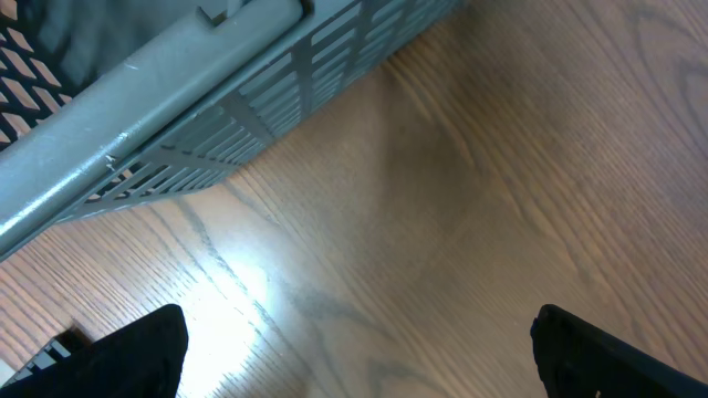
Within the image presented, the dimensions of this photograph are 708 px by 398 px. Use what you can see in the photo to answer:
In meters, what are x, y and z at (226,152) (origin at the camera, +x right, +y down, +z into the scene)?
(-0.081, -0.030, 0.225)

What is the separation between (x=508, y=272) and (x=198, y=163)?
0.32 metres

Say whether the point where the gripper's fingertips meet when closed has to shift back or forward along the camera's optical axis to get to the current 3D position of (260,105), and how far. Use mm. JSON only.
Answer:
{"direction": "forward", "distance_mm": 86}

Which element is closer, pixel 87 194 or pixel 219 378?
pixel 87 194

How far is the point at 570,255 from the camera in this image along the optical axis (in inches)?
15.03

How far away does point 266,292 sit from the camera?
0.36 meters

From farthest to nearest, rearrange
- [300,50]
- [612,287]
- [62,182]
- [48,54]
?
[612,287]
[48,54]
[300,50]
[62,182]

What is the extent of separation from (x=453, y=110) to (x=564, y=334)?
325mm

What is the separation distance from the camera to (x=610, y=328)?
38.4cm

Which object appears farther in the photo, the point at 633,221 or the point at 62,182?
the point at 633,221

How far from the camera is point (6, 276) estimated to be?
1.107ft

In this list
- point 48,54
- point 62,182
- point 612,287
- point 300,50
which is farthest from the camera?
point 612,287

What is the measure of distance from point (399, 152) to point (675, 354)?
0.37 m

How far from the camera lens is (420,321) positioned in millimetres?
368

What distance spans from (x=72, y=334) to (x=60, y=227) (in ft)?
0.34

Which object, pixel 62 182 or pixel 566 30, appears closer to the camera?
pixel 62 182

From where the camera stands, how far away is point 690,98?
395 millimetres

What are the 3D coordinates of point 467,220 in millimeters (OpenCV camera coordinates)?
(115, 22, 374)

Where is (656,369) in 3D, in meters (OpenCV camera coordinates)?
(0.052, 0.030, 0.062)

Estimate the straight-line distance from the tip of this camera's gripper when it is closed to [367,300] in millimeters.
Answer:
278

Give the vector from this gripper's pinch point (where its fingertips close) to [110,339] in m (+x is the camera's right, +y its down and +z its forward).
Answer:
(-0.051, -0.004, -0.020)

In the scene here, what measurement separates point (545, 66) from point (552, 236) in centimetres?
18.2

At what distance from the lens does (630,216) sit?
388mm

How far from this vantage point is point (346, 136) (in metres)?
0.36

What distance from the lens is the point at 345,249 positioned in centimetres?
36.3

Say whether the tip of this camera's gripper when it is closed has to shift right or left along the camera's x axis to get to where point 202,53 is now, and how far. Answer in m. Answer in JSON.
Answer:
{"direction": "left", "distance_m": 0.034}

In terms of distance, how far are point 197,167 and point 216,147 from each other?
2.2 cm
